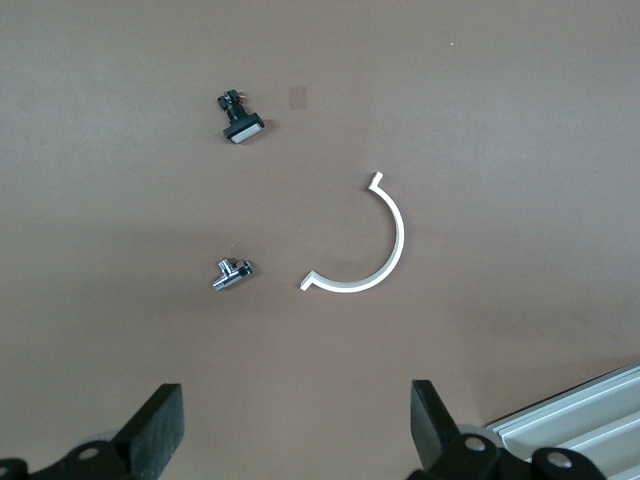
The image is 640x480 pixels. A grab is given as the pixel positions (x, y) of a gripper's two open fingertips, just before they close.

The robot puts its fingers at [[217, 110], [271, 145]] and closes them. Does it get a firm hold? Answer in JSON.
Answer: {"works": false, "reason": "slips"}

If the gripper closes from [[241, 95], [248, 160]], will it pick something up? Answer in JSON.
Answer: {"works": false, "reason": "slips"}

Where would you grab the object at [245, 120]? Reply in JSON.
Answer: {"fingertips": [[228, 87], [248, 143]]}

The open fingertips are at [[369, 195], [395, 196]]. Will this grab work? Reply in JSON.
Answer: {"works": false, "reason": "slips"}

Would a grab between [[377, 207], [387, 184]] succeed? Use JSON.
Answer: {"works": true}

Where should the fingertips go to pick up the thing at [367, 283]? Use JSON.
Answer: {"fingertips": [[379, 258], [397, 270]]}

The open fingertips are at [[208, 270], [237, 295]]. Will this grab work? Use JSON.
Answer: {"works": true}

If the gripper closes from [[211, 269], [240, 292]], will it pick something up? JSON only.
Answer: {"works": true}

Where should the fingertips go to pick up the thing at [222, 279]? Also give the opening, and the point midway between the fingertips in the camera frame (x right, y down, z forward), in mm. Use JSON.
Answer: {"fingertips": [[221, 252], [239, 288]], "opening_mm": 57, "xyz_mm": [-134, 38, 558]}

